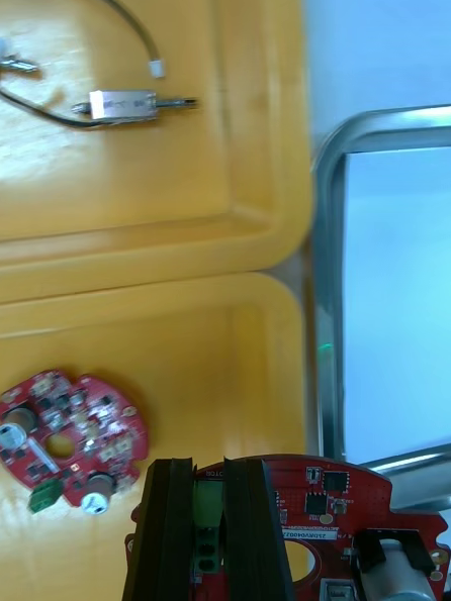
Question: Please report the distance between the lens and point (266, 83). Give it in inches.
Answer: 6.1 inches

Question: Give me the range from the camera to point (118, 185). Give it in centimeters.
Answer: 21.2 centimeters

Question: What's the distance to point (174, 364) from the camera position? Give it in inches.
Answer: 9.6 inches

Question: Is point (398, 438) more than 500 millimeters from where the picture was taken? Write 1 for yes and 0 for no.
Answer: 0

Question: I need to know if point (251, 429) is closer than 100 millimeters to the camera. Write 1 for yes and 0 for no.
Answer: 0

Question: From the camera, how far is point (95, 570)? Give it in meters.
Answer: 0.271 meters

